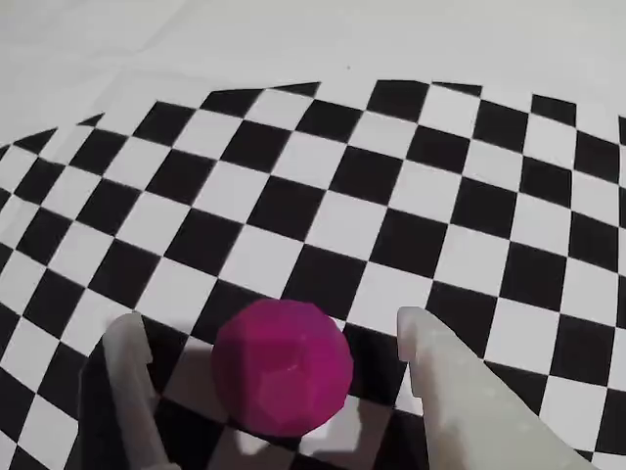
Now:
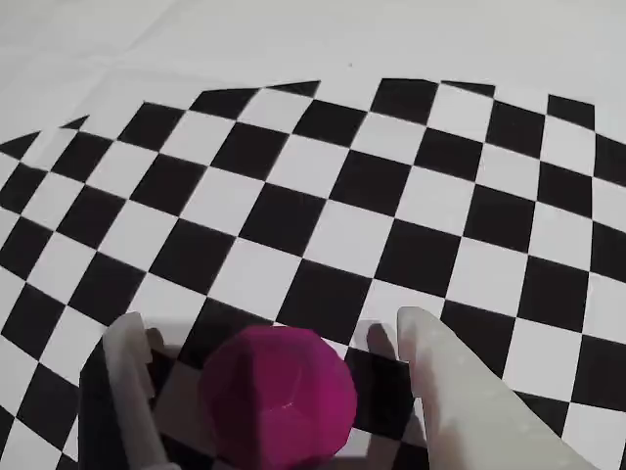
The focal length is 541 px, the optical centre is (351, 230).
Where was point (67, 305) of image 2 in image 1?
[86, 287]
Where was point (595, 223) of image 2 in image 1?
[573, 213]
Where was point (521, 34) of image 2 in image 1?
[509, 37]
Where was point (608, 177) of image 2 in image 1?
[587, 170]
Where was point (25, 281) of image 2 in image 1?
[46, 267]
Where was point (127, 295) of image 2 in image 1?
[144, 277]
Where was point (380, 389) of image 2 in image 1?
[374, 360]
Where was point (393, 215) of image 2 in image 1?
[386, 205]
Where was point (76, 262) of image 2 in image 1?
[95, 249]
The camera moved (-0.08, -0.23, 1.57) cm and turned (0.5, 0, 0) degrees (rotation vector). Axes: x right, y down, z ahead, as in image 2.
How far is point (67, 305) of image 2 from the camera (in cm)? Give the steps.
Same point in image 1: (86, 287)
Lens distortion: too large to triangulate
Depth by eye ≈ 13.6 cm
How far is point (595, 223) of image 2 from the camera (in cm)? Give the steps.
Same point in image 1: (573, 213)
Lens distortion: too large to triangulate
Depth by eye ≈ 15.1 cm
